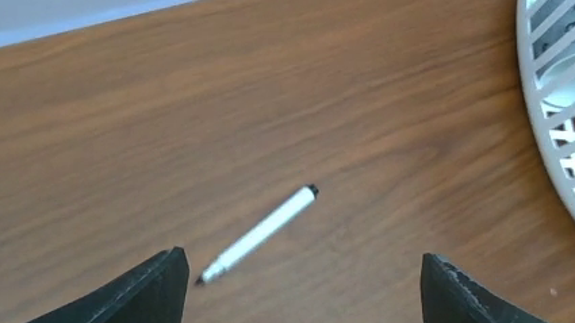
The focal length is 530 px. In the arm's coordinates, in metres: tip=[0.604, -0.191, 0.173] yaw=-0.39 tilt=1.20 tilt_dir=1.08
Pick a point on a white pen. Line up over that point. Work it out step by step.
White pen: pixel (275, 220)
Going straight down, the gripper lands at: (238, 314)
Offset right in the image ≈ 0.018 m
Offset up in the image ≈ 0.053 m
Image right, in the arm's axes = (cos(yaw), sin(yaw)) = (cos(-0.39), sin(-0.39)) = (0.925, -0.380)
Image up, in the arm's axes = (-sin(yaw), cos(yaw)) = (0.380, 0.925)
Move = offset right · image right + offset up · image up = 0.018 · (0.925, -0.380) + 0.053 · (0.380, 0.925) = (0.037, 0.042) m
New position = tip + move = (0.604, -0.191) + (0.037, 0.042) = (0.641, -0.149) m
Distance to move = √(0.037² + 0.042²) = 0.056 m
Lined up before moving (within 0.02 m)? 0.056 ≥ 0.02, so no
